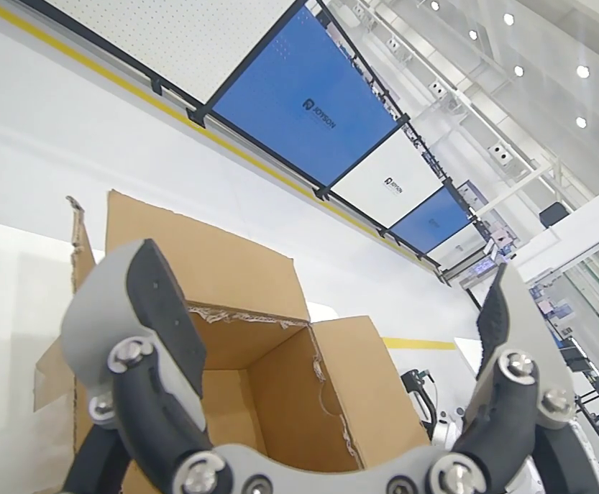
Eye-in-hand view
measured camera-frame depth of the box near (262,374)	56 cm
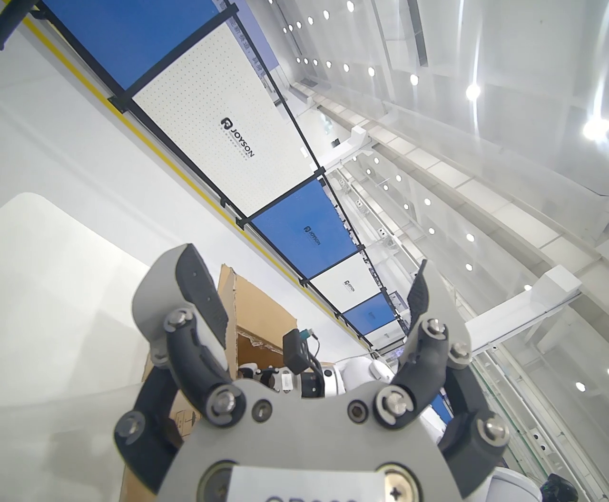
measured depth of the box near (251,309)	49 cm
